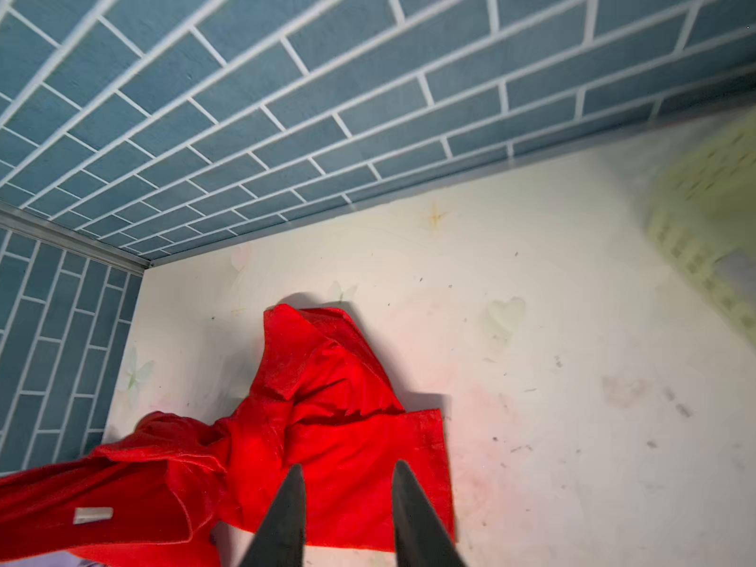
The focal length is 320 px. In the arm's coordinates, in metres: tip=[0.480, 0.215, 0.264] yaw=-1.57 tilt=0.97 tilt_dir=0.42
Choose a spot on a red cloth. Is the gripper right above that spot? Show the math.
Red cloth: at (187, 475)
Going straight down, the gripper lands at: (481, 446)
Error right in the image: about -0.266 m
Error up in the image: about -0.030 m
Image right, in the arm's axes = (cos(yaw), sin(yaw)) = (cos(-1.57), sin(-1.57)) = (0.001, -1.000)
Image up, in the arm's axes = (-sin(yaw), cos(yaw)) = (1.000, 0.001)
Move = error right * image right + error up * image up = -0.266 * (0.001, -1.000) + (-0.030) * (1.000, 0.001) = (-0.030, 0.266) m
New position = tip + move = (0.480, 0.215) + (-0.030, 0.266) = (0.450, 0.481) m
Distance to move = sqrt((-0.030)^2 + 0.266^2) = 0.268 m
Lined up (within 0.02 m)? 0.268 >= 0.02, so no
